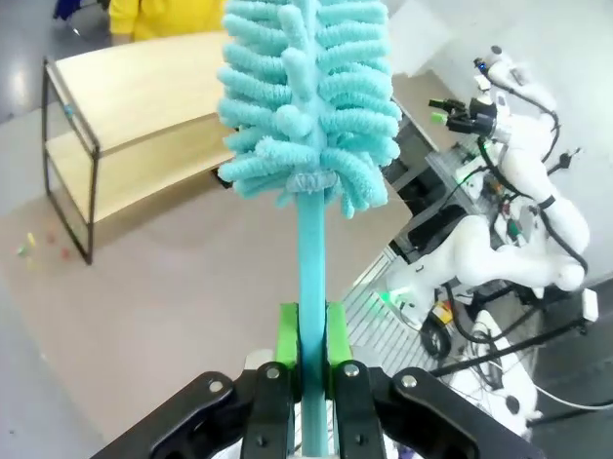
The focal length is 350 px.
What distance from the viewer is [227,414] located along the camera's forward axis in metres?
0.098

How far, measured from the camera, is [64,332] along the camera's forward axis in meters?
0.528

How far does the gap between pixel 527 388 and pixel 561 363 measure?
6.893 feet

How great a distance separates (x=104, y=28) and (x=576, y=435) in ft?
15.154

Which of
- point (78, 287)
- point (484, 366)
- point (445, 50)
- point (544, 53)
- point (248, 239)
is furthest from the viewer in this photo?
point (445, 50)

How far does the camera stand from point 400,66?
2.331m

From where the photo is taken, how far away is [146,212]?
0.739 metres

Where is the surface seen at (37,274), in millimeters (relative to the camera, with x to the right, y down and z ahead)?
(-519, 83, 541)

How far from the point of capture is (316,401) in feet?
0.437

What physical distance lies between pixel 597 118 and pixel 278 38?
3805mm

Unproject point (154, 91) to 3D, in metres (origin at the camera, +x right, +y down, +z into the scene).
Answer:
(-0.225, -0.207, 0.467)

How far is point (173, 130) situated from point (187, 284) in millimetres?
367

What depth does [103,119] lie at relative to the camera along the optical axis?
398 millimetres

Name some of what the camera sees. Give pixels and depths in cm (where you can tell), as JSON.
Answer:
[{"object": "teal fluffy duster", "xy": [306, 85]}, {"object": "shelves", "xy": [142, 95], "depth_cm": 45.0}]

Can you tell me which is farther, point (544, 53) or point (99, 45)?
point (544, 53)

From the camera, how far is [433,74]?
9.003ft

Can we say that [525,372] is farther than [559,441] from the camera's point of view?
No

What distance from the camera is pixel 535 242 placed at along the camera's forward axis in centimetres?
229.7
